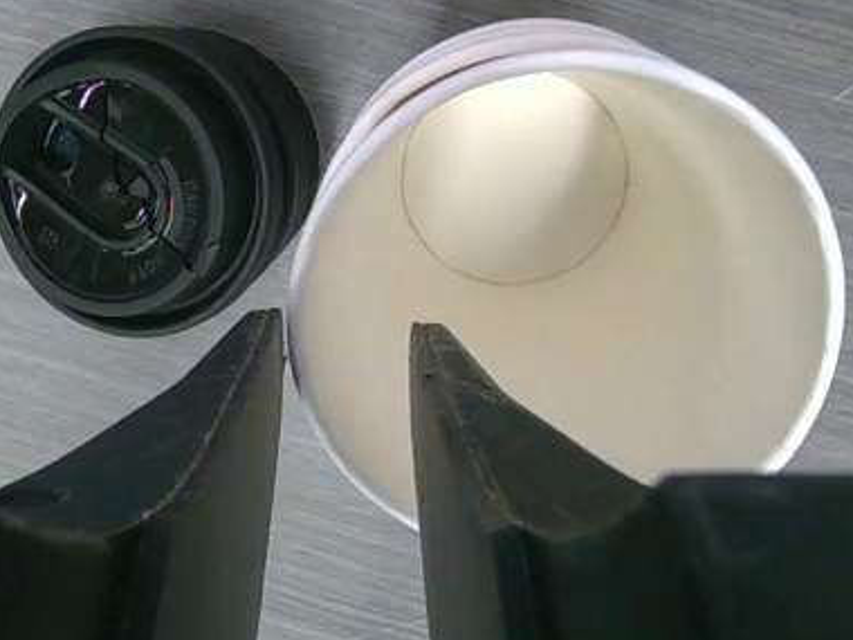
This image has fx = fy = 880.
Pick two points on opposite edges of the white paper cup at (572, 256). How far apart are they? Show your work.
Physical span: about 8.5 cm
Edge pixels: (290, 299), (832, 217)
Apparent span = sqrt((832 - 290)^2 + (299 - 217)^2) = 548 px
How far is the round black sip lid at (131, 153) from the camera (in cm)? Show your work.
Physical span: about 8.8 cm
Edge pixels: (37, 58), (256, 278)
Apparent span = sqrt((256 - 37)^2 + (278 - 58)^2) = 310 px
Distance from the camera = focal length * physical span / apparent span = 880 * 8.8 / 310 = 25.0 cm
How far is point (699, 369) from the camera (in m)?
0.17
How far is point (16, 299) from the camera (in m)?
0.33
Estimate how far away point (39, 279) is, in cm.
24.6
